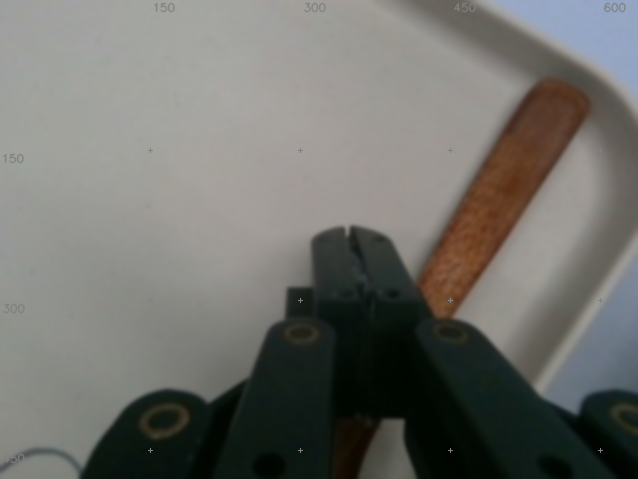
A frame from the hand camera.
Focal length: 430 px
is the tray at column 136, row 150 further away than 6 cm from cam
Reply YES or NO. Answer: YES
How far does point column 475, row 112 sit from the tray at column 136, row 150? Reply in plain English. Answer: I'd say 9.7 cm.
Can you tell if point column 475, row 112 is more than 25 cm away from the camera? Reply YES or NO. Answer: NO
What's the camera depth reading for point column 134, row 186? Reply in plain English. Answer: Approximately 12.2 cm.
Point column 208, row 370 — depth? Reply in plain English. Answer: 10.9 cm, roughly.
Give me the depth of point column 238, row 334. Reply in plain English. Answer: 11.1 cm from the camera.
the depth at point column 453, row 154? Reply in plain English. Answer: About 12.0 cm from the camera.
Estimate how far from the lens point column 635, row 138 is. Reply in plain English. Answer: Point column 635, row 138 sits about 11.0 cm away.
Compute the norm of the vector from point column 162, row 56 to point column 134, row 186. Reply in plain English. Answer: Estimated: 4.2 cm.
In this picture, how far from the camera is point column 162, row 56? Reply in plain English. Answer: I'd estimate 13.1 cm.
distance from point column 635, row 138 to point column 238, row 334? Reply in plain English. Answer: The distance is about 11.2 cm.
